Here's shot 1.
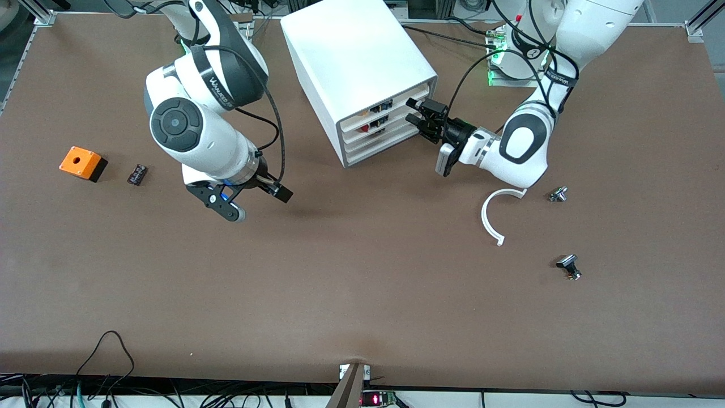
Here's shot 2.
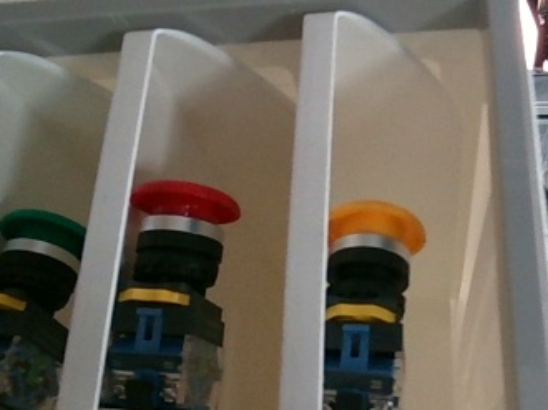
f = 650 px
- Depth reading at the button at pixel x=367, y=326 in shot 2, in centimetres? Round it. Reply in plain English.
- It's 19cm away.
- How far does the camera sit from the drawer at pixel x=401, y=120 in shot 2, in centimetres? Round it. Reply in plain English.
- Roughly 26cm from the viewpoint.
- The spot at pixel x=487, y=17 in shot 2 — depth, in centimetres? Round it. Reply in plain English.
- 22cm from the camera.
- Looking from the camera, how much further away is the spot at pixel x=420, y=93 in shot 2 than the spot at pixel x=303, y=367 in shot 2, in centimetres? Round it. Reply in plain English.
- About 8cm further away.
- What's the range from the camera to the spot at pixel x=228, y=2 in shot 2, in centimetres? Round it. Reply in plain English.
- Approximately 25cm.
